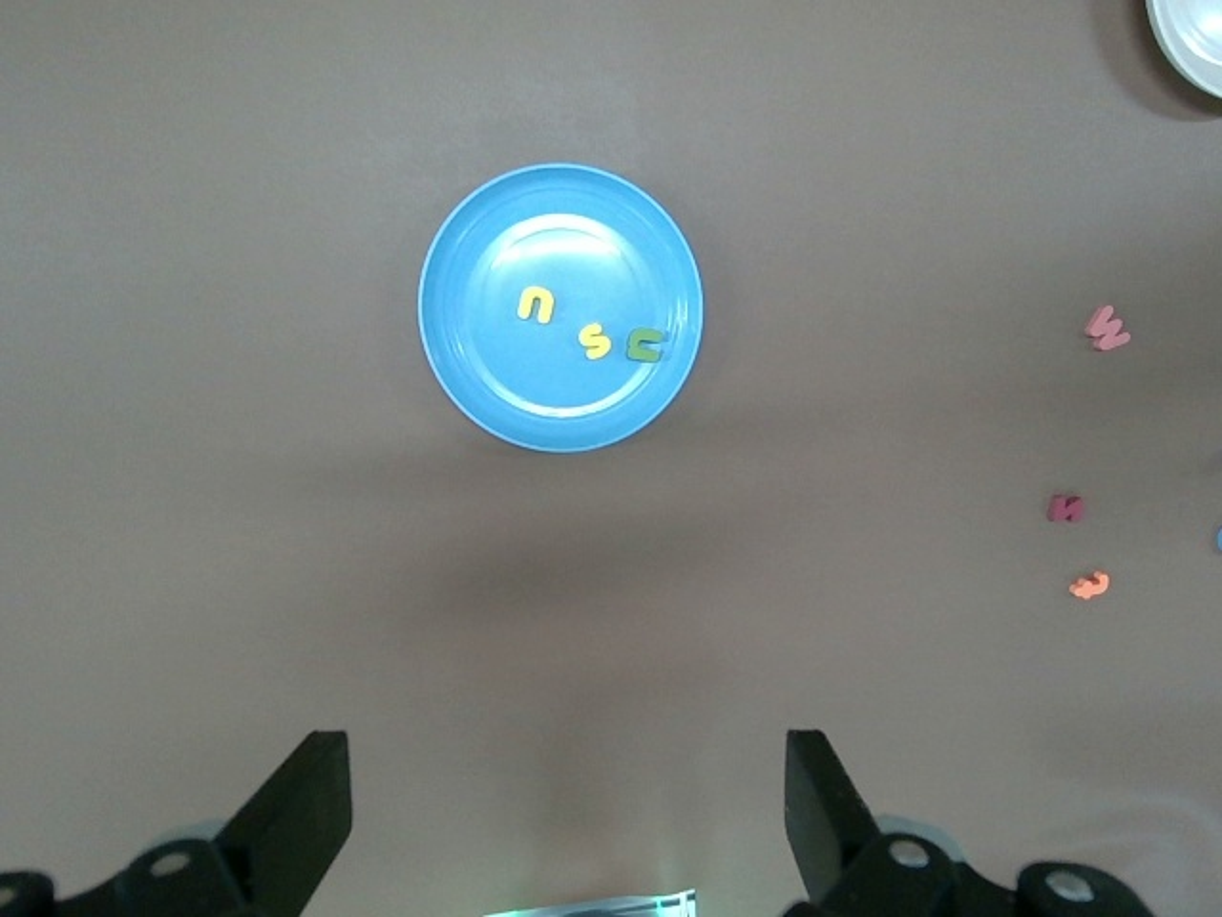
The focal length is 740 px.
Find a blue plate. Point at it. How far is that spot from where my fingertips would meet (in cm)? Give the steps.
Where the fingertips would meet: pixel (570, 746), depth ≈ 16.4 cm
Blue plate: pixel (562, 300), depth ≈ 53.3 cm
Ahead = object depth − fingertip depth = 53.3 − 16.4 = 36.9 cm
Right of the fingertips ≈ -2.9 cm
Down from the fingertips ≈ -18.2 cm
Straight-line distance = √(ahead² + right² + down²) = √(36.9² + (-2.9)² + (-18.2)²) = 41.2 cm
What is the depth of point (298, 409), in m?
0.538
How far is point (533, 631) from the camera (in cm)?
59.8
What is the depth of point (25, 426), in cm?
52.2
